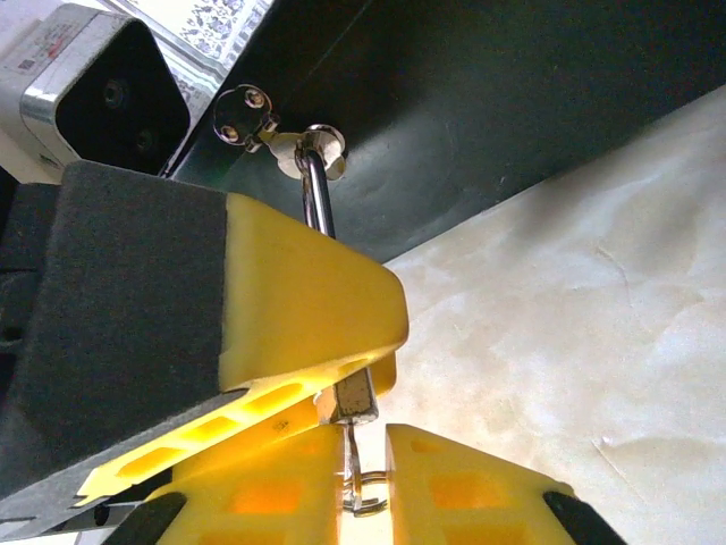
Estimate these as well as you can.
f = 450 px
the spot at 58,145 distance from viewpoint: 11.3 centimeters.
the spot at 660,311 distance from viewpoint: 9.8 centimeters.
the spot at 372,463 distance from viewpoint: 14.7 centimeters.
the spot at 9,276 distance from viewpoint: 7.7 centimeters.
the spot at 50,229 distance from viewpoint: 7.5 centimeters.
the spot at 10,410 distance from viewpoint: 6.2 centimeters.
